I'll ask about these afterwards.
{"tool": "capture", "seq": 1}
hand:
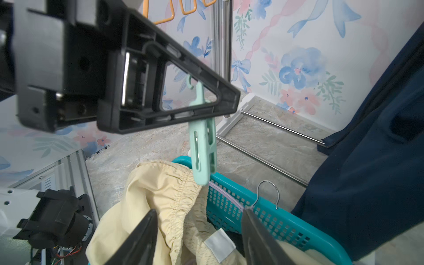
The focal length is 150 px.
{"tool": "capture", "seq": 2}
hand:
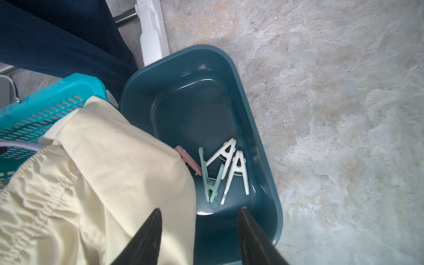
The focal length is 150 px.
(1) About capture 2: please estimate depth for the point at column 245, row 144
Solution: approx. 22.1 centimetres
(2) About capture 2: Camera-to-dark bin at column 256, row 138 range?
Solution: approx. 16.7 centimetres
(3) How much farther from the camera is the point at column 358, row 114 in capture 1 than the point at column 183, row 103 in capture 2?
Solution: 9.3 centimetres
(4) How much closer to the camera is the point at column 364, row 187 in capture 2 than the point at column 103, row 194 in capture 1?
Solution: 24.2 centimetres
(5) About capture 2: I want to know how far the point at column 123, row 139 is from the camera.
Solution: approx. 12.9 centimetres
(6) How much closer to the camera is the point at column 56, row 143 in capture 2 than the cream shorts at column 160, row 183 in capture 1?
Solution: 16.6 centimetres
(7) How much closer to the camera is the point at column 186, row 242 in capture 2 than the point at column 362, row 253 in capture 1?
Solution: 9.2 centimetres
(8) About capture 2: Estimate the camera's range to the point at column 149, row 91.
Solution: approx. 23.8 centimetres
